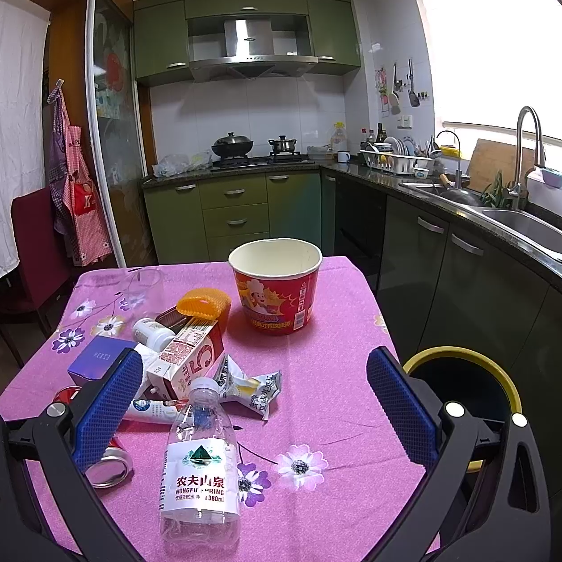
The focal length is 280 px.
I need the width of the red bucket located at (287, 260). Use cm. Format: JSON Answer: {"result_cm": 10.6}
